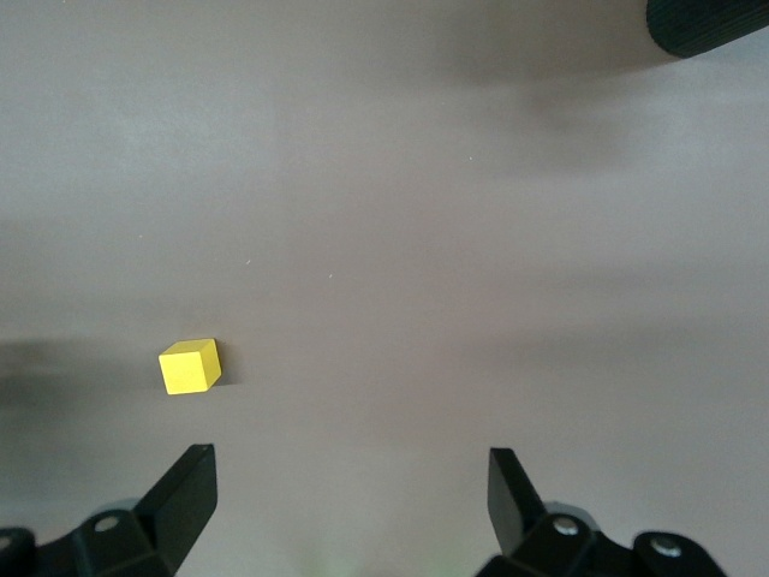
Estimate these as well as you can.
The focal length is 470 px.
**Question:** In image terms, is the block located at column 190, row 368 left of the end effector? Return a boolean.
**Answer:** true

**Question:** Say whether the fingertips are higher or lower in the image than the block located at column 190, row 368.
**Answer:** lower

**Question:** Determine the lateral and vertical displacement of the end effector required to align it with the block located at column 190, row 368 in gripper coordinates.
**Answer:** left: 8.4 in, then down: 2.9 in

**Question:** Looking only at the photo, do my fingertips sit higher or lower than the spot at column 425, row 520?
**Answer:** higher

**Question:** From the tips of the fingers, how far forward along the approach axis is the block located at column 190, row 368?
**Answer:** roughly 14.4 in

